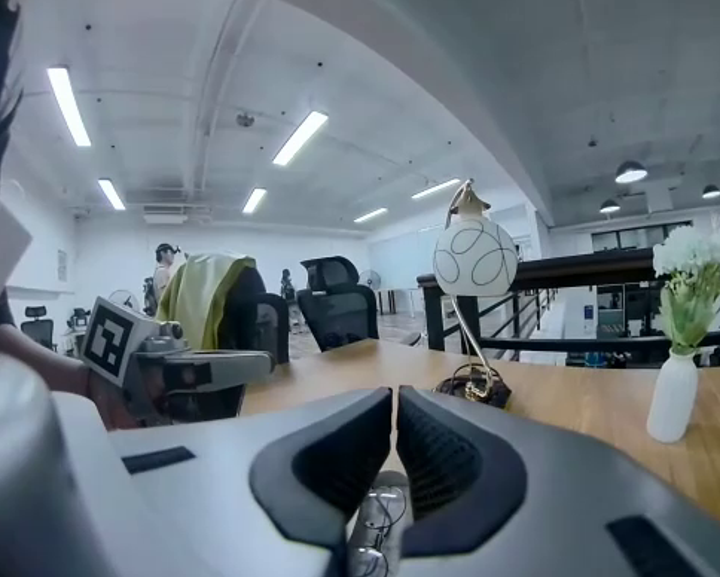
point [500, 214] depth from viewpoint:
425.7 centimetres
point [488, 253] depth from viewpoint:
25.6 centimetres
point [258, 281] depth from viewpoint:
81.7 centimetres
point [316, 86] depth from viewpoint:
224.9 centimetres
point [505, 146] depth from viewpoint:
157.7 centimetres
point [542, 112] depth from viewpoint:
179.0 centimetres
